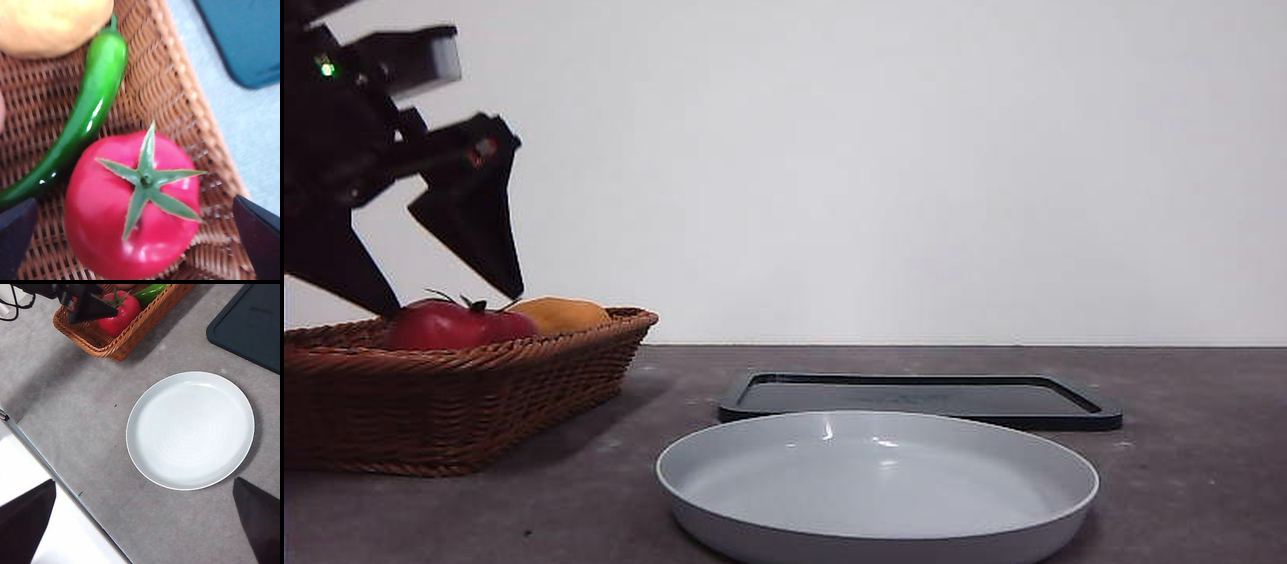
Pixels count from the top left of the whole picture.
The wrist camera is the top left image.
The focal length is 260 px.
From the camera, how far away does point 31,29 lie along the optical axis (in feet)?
0.559

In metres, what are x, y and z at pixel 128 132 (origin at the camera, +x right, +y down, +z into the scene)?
(-0.009, -0.006, 0.215)

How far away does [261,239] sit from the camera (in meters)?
0.099

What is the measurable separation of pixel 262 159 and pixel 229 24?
0.139 metres

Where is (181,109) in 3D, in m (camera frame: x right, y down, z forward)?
(0.028, -0.021, 0.177)

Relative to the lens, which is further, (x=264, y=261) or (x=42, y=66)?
(x=42, y=66)

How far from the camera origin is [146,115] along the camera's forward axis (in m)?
0.209

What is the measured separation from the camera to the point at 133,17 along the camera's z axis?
202mm

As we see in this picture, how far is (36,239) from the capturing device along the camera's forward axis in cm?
18.2

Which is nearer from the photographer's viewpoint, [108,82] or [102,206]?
[102,206]

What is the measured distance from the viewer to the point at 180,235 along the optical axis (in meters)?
0.131

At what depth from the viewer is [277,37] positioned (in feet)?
0.898

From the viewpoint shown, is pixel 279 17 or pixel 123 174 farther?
pixel 279 17

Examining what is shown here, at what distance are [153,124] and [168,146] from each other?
0.015m

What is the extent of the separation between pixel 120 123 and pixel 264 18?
195 mm

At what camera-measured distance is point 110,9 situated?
201mm

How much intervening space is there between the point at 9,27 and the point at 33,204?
0.389ft

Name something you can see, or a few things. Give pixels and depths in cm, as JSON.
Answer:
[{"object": "long green pepper", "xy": [71, 134], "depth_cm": 17.7}, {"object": "yellow round fruit", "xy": [44, 24], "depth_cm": 17.1}, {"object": "shiny red round tomato", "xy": [133, 204], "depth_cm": 12.6}]
